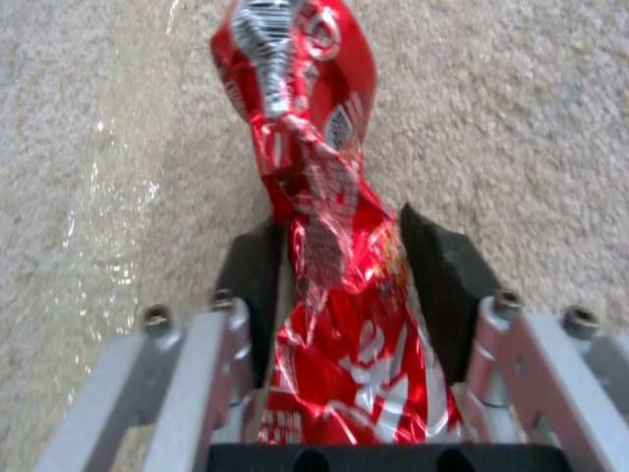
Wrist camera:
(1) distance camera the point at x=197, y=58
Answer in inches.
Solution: About 6.3in.
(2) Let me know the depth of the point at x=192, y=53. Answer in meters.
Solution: About 0.161m from the camera.
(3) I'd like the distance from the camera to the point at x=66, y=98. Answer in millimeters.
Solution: Close to 165mm.
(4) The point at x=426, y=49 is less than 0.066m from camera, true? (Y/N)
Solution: N
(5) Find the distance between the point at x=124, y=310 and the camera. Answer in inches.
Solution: Estimated at 5.2in.
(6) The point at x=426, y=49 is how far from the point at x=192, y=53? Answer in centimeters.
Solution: My estimate is 11.3cm.
